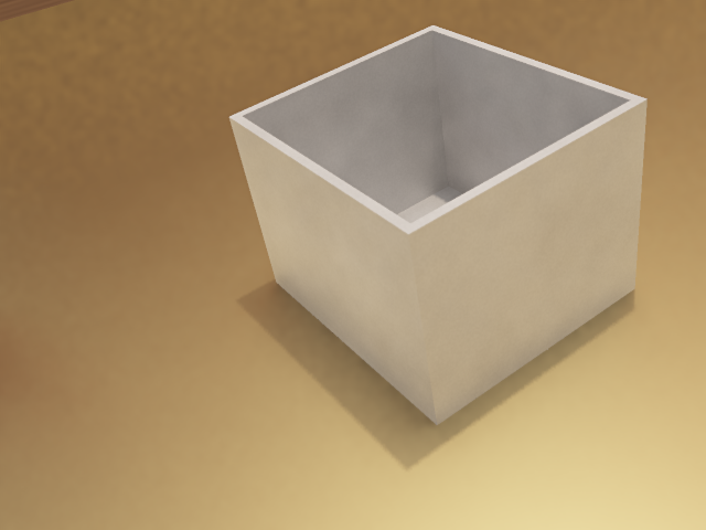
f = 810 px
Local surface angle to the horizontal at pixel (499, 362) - 90°
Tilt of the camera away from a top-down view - 53°
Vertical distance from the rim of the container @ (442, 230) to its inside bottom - 7.3 cm
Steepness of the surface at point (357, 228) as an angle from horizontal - 90°
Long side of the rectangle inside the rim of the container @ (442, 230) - 9.7 cm
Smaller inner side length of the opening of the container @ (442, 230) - 8.7 cm
